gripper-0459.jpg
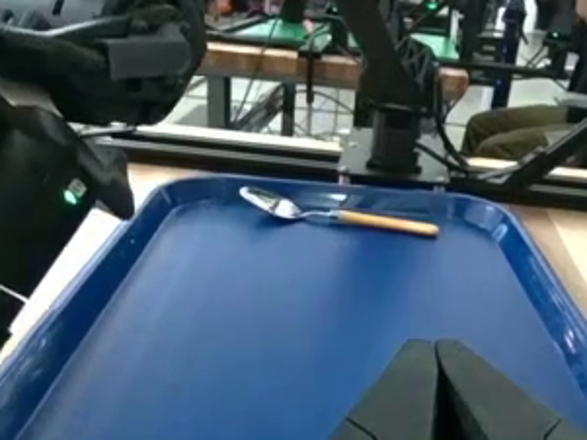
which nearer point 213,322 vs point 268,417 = point 268,417
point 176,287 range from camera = 0.481 meters
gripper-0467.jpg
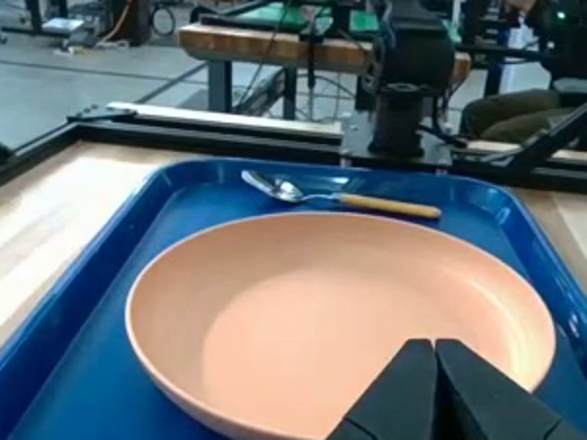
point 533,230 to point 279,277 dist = 0.222 meters
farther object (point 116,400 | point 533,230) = point 533,230
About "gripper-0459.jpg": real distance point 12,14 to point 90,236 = 0.328 meters
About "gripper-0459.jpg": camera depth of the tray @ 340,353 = 0.404 meters
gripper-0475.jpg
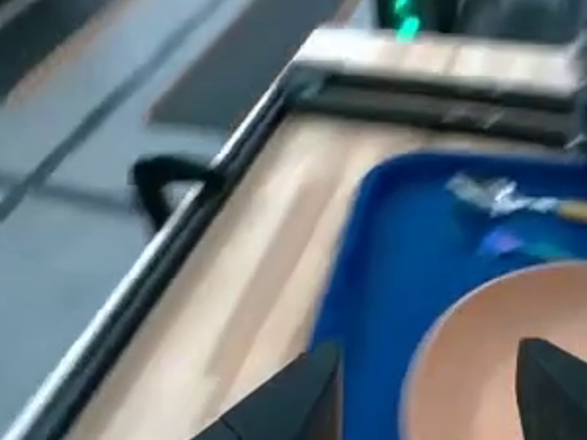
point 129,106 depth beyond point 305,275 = 1.735 meters
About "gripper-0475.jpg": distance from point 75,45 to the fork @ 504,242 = 2.453 meters
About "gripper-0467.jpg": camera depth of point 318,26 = 1.714 meters
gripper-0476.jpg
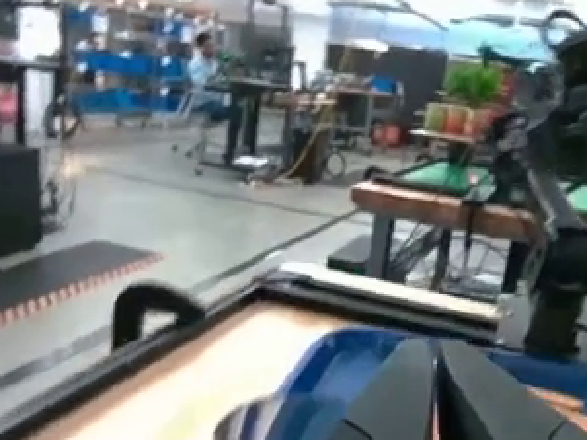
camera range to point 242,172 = 5.686 meters
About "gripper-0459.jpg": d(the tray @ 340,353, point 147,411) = 0.124 meters
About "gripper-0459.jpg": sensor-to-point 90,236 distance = 0.556 meters
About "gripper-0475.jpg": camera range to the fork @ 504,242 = 0.511 meters
